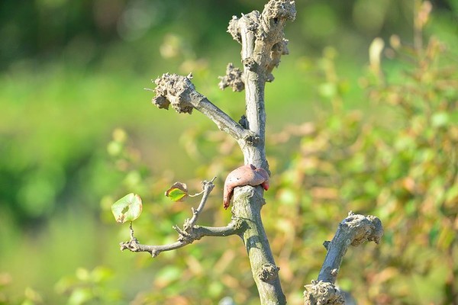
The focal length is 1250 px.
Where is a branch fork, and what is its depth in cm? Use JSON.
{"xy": [187, 230], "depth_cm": 122.4}
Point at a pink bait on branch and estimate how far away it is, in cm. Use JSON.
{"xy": [244, 180], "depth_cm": 127.6}
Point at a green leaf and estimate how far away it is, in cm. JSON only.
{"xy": [127, 208], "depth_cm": 129.4}
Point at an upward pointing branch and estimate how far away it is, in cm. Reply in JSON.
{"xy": [197, 101], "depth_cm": 130.3}
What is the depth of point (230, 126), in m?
1.309
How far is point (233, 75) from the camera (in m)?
1.409
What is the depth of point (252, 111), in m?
1.343
